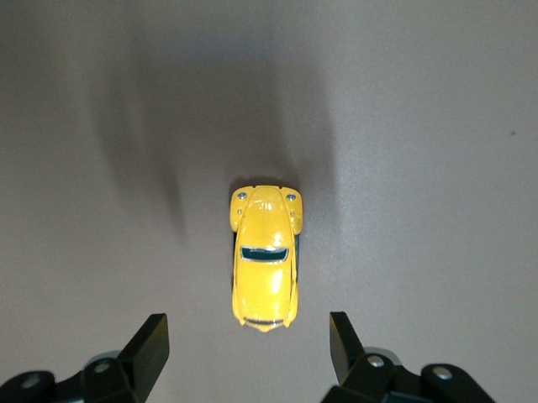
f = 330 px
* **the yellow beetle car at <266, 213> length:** 4 inches
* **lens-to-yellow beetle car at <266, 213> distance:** 8 inches
